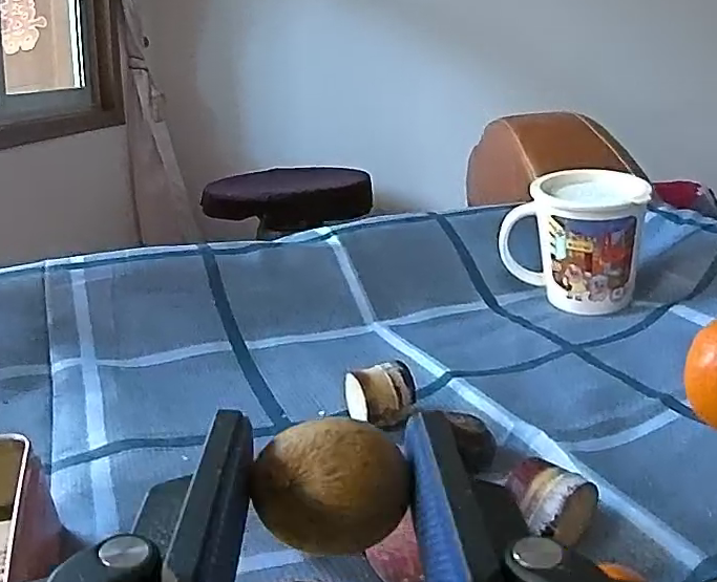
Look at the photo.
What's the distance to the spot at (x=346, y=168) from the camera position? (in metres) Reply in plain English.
Roughly 2.55 m.

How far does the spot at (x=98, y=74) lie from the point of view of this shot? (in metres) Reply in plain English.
Close to 2.22 m.

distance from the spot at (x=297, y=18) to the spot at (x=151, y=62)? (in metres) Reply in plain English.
My estimate is 0.65 m.

